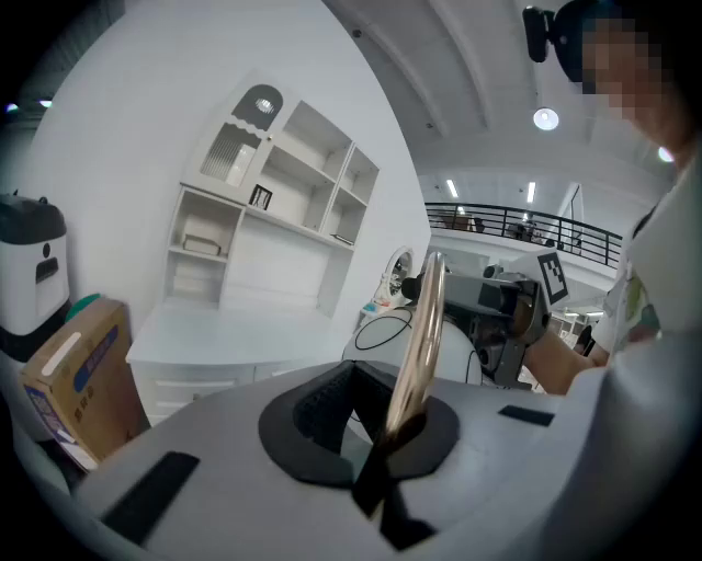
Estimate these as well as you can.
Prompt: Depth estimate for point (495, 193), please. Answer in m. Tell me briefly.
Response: The depth is 3.493 m.

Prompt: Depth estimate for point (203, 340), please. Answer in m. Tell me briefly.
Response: The depth is 0.440 m.

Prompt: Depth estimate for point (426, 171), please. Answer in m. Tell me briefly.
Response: The depth is 4.162 m.

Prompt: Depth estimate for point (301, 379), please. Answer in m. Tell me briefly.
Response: The depth is 0.077 m.

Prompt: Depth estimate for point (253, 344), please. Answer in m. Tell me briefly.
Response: The depth is 0.562 m.

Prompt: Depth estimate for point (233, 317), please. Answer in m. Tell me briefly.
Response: The depth is 0.675 m.

